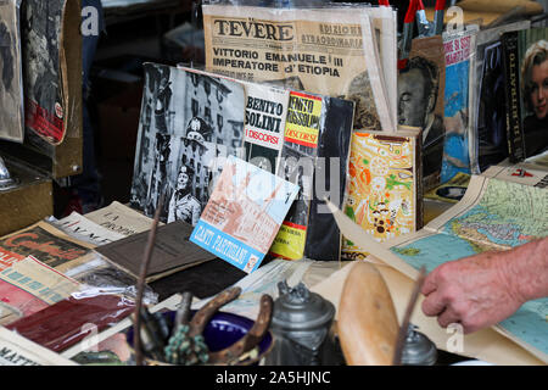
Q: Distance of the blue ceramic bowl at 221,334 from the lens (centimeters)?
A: 142.0 cm
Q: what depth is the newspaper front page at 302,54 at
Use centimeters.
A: 193.3 cm
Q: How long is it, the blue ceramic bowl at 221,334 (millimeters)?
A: 213 mm
